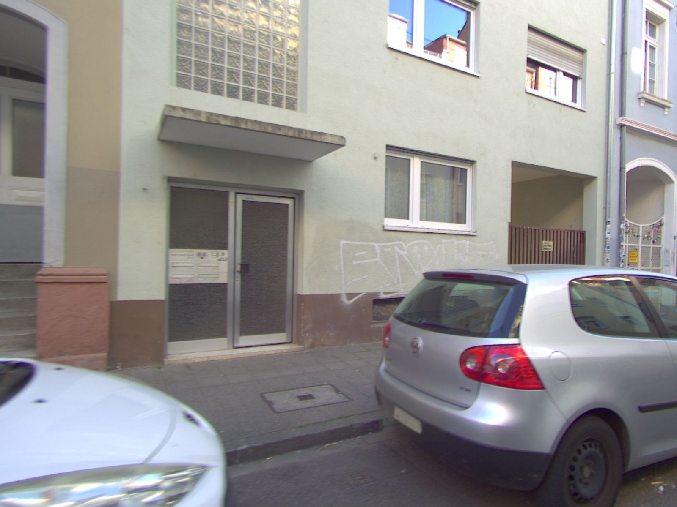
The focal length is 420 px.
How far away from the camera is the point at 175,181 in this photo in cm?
531

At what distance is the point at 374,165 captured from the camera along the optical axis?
6455 millimetres

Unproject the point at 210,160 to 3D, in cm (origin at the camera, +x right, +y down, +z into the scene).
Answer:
(-161, -112, 535)

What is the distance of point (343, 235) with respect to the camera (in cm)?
621

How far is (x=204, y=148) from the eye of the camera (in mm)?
5305

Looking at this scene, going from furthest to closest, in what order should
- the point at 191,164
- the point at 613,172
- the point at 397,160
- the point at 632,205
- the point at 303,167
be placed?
the point at 632,205, the point at 613,172, the point at 397,160, the point at 303,167, the point at 191,164

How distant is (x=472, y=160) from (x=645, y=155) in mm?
5988

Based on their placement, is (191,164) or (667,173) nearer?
(191,164)

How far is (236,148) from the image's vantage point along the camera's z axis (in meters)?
5.51

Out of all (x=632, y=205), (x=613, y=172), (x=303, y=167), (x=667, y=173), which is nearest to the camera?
(x=303, y=167)

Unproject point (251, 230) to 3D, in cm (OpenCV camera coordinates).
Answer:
(-119, -31, 578)

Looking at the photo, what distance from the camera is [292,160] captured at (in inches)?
230

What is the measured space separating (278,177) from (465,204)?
11.9 feet

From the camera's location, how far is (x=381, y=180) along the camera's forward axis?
6.73 meters

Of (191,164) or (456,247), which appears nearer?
(191,164)

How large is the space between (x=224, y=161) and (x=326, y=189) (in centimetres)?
145

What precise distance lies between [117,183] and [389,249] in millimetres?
3824

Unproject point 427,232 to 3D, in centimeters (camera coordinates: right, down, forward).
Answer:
(151, -35, 695)

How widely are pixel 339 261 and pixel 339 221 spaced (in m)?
0.58

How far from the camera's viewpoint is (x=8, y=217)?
5557mm

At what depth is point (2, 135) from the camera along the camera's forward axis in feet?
18.2

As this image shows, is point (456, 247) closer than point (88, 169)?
No

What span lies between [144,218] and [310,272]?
2216mm
